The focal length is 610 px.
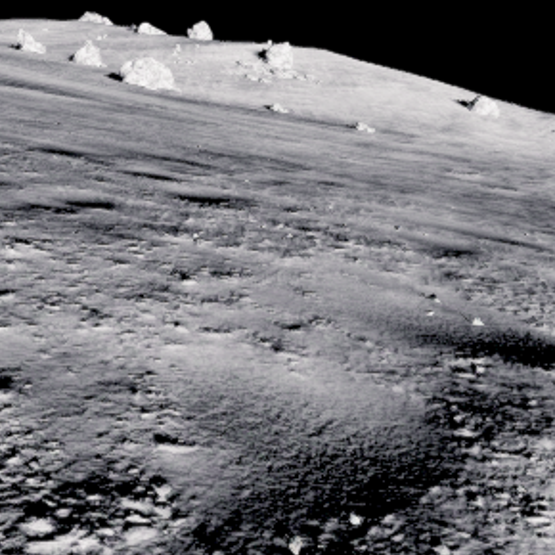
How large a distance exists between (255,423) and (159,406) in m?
0.27

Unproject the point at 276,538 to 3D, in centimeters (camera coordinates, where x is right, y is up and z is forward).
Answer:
(-1, -51, 140)

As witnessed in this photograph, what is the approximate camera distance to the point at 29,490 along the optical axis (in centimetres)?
135

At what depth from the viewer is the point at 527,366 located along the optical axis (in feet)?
9.31

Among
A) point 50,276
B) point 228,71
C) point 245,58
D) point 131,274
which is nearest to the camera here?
point 50,276

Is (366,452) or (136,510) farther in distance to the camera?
(366,452)

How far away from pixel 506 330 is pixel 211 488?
2268 mm

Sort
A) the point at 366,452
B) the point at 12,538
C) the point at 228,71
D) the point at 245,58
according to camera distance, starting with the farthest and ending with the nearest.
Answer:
the point at 245,58 → the point at 228,71 → the point at 366,452 → the point at 12,538

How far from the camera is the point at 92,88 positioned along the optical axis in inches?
1011

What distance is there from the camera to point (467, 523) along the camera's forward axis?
1.61 m

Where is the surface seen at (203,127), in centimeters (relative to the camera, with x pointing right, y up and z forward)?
(-220, 452, 1750)

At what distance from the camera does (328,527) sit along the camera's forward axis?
147cm

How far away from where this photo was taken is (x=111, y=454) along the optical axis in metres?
1.54

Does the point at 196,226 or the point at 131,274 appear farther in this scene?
the point at 196,226

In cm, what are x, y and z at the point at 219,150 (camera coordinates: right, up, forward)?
(-112, 246, 1128)

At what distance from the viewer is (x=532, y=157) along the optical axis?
47.6 metres

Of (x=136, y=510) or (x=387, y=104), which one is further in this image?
(x=387, y=104)

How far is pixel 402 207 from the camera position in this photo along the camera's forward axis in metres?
8.04

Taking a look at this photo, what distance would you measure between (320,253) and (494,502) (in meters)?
2.59

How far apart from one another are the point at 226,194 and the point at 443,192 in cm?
779

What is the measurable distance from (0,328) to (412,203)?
7.47 meters

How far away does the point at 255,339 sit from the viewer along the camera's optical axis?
95.8 inches

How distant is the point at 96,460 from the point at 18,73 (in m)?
27.1
